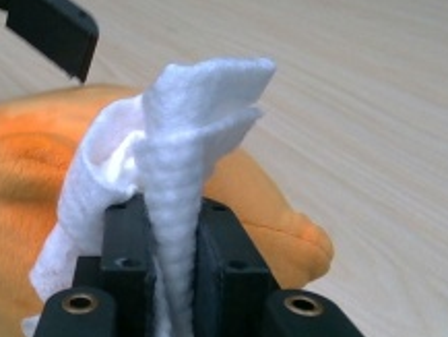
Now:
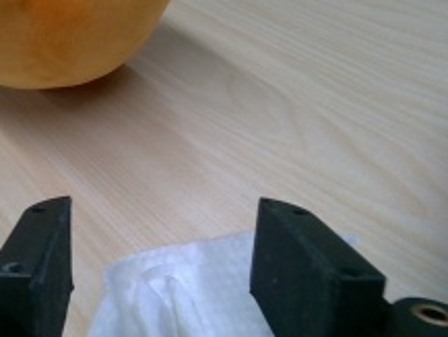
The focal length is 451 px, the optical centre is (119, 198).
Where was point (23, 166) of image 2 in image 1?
hidden
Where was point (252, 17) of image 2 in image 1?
[340, 155]
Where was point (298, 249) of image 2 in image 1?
on the gripper
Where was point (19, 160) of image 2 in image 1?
hidden
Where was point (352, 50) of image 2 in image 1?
out of view
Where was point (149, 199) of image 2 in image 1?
out of view
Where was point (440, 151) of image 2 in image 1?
out of view
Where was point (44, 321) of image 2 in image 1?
on the gripper
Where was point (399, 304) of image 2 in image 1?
on the gripper
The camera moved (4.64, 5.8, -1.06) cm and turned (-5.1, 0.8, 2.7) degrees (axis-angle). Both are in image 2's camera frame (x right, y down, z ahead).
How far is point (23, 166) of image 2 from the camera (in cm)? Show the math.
In image 1: hidden, so can't triangulate
Depth ≈ 21.8 cm
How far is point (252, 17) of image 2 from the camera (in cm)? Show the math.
In image 1: (340, 155)
Lens distortion: small
Without the rotation = (340, 155) rotated by (5.1, -0.8, -2.7) degrees = (332, 104)
Shift in y = 104 - 17 = 87 px
Pixels from centre = 104 - 198 = -94 px
Depth = (focal length × move down - pixels from centre × move ahead) / shift = (451 × 5.8 - (-94) × (-1.06)) / 87 = (2615.8 - 99.64) / 87 = 2516.16 / 87 = 28.9 cm
